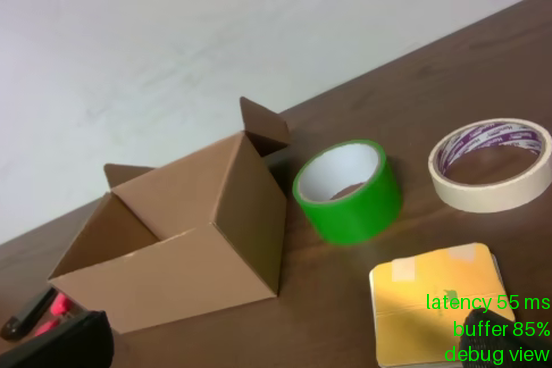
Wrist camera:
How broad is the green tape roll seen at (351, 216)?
Roughly 3.2 inches
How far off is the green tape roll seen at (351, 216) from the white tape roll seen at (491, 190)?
Roughly 4.1 inches
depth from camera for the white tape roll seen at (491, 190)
Roughly 10.6 inches
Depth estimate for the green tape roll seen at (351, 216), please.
Roughly 12.0 inches
